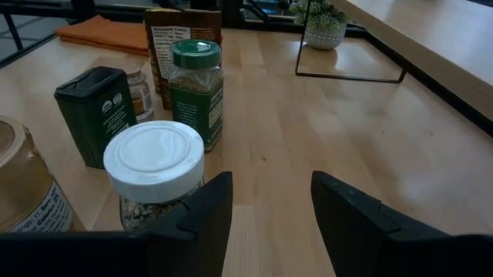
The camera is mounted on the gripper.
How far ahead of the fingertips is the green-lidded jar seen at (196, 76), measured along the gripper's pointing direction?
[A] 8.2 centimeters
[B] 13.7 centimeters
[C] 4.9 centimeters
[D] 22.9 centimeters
B
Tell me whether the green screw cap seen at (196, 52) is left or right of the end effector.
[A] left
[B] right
A
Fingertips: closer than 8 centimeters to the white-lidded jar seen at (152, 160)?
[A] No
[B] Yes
B
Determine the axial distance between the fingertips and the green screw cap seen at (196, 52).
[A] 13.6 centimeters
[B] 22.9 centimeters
A
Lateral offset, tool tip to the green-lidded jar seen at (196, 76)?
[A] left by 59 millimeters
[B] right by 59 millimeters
A
